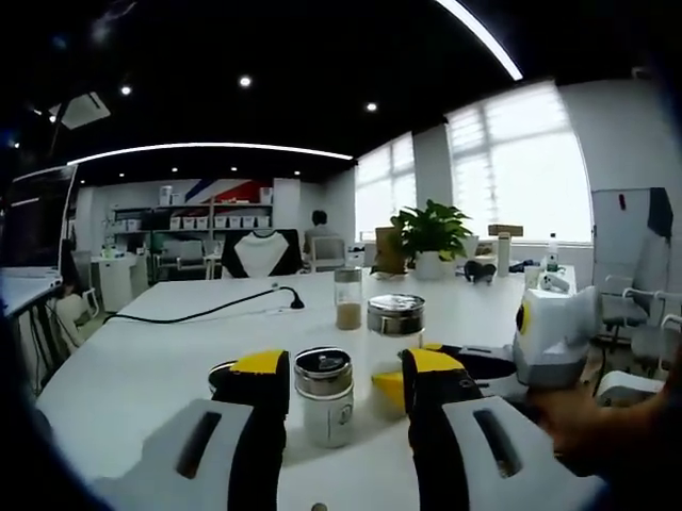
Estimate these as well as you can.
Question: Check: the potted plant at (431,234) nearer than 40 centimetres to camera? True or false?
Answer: false

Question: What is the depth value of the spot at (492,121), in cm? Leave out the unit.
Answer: 186.8

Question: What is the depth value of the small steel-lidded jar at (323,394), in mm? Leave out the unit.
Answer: 135

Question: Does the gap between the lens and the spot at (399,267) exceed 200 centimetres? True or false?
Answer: false

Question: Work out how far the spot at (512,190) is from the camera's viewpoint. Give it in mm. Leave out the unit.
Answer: 1841

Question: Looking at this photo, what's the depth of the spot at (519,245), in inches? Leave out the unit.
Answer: 70.3

